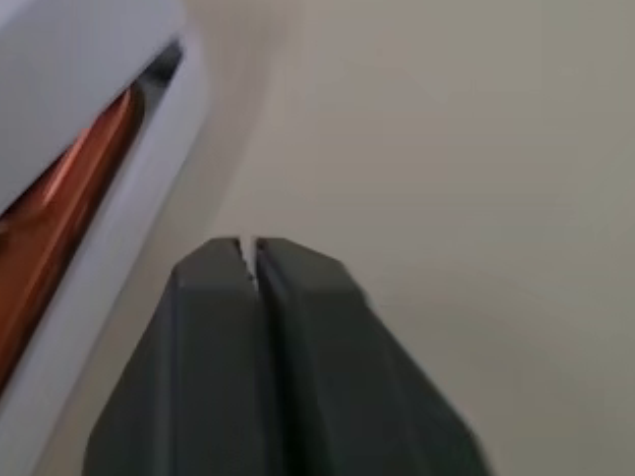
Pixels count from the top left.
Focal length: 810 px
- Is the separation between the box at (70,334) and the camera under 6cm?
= no
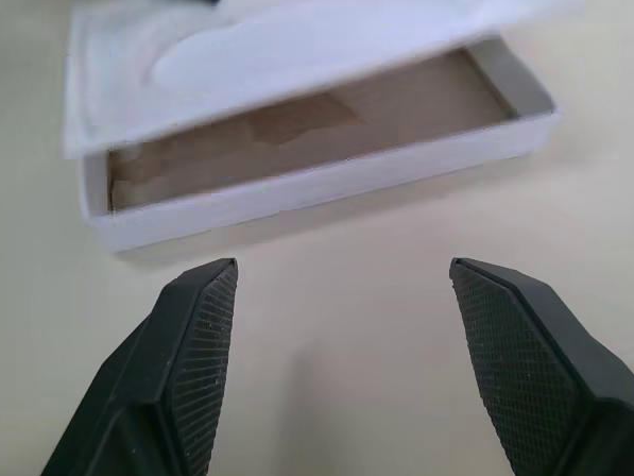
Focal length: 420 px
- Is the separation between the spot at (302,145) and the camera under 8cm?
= no
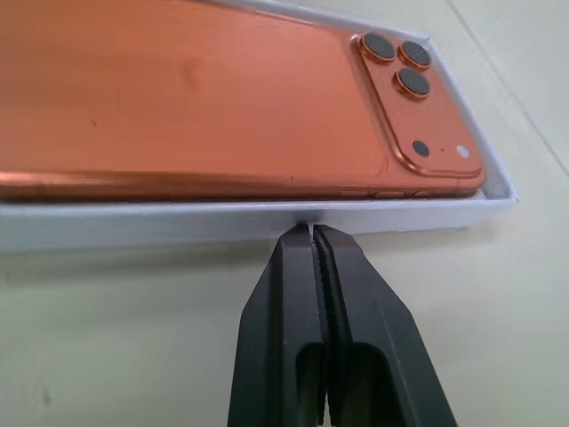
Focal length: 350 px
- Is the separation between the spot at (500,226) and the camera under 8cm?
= no
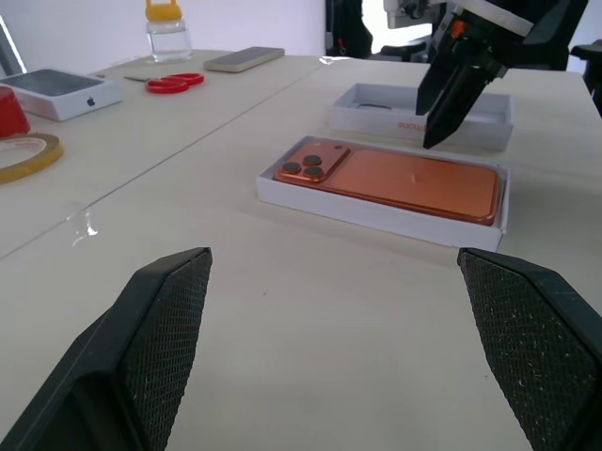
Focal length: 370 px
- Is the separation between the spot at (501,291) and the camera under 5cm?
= no
